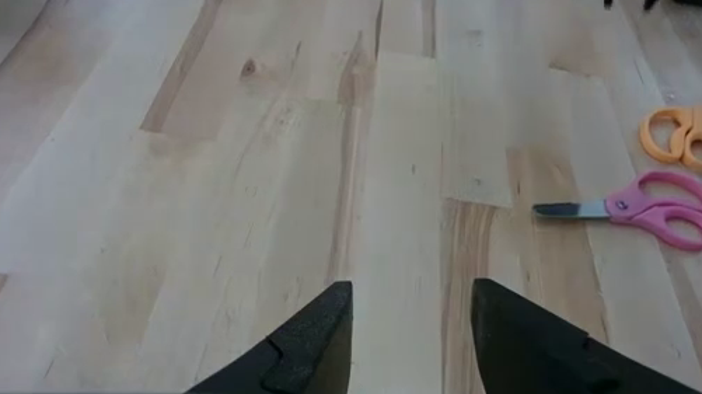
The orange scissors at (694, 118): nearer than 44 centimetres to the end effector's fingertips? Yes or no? Yes
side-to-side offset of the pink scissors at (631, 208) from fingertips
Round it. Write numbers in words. Fourteen centimetres to the right
